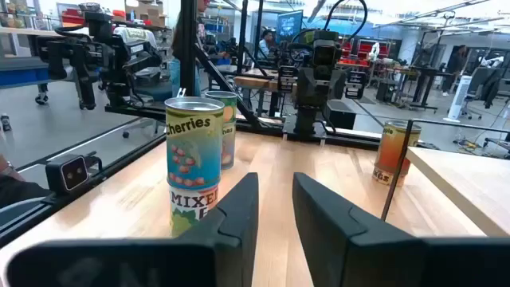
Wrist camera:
**Question:** Suppose a leash fixed at the camera lets a toy go as far as the colourful mix can at 229,119 at most. Could the toy get to the tin can at 194,112?
**Answer:** yes

**Question:** If the camera focused exactly on the tin can at 194,112, would the colourful mix can at 229,119 be blurred because it lies in front of the focus or behind the focus?
**Answer:** behind the focus

